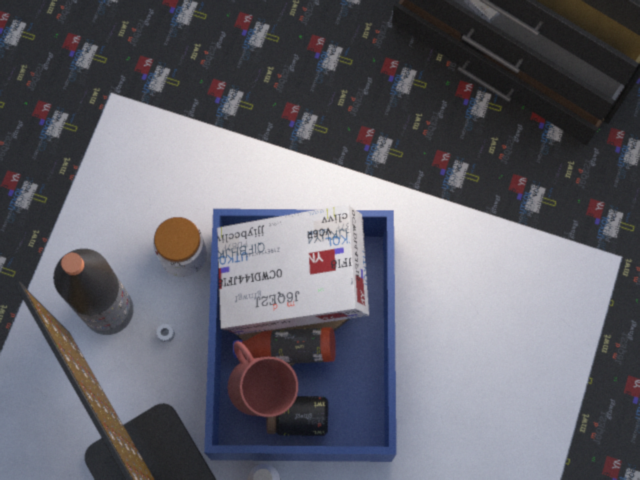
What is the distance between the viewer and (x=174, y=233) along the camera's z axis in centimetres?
193.0

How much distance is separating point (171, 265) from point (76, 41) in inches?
54.51

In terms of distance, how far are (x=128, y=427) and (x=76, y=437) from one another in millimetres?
89

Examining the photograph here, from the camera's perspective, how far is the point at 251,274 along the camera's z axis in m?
1.866

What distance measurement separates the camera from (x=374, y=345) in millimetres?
1977

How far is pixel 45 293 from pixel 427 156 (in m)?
1.320

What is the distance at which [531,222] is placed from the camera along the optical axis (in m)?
2.989

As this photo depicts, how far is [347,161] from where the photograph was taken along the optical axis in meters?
3.034

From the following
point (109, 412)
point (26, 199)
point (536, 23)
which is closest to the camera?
point (109, 412)

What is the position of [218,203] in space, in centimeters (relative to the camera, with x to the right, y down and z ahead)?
(-17.9, -6.4, 205.0)

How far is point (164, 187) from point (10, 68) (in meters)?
1.239

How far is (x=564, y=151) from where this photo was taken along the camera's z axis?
3045mm

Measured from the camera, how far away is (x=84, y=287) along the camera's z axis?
1.736m

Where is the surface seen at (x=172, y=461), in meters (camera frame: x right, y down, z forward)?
(-0.243, 0.365, 1.913)

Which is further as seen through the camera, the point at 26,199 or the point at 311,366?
the point at 26,199

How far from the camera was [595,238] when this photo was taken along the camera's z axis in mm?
2978

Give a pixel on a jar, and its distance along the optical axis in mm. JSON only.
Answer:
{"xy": [302, 418], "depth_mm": 1878}

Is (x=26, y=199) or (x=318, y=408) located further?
(x=26, y=199)
